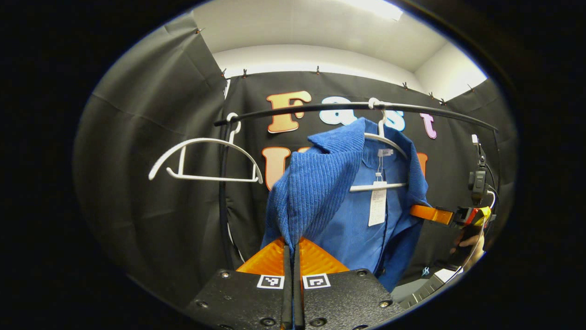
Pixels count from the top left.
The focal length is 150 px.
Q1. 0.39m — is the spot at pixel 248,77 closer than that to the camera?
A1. No.

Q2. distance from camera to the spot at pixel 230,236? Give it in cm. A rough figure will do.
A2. 72cm.

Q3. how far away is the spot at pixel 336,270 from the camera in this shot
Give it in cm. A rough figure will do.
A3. 7cm.

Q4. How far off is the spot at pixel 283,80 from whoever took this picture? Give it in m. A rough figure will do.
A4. 0.88m.

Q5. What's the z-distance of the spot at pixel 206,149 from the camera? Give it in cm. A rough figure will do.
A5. 67cm.

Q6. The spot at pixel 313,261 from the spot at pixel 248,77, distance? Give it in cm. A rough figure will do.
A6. 123cm.

